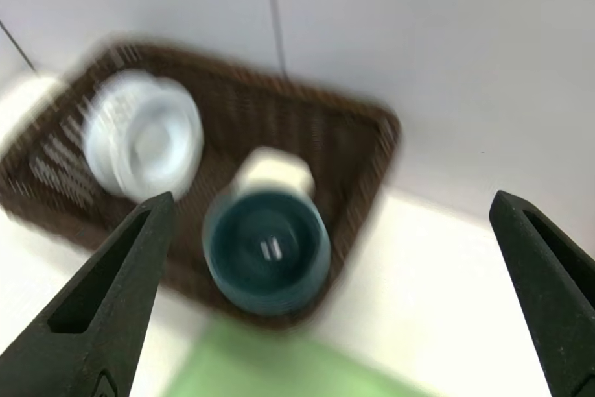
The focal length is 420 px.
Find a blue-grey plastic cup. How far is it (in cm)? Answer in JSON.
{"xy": [267, 248], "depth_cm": 28.5}
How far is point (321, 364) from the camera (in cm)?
32.8
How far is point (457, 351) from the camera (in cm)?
32.7
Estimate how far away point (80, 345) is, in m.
0.070
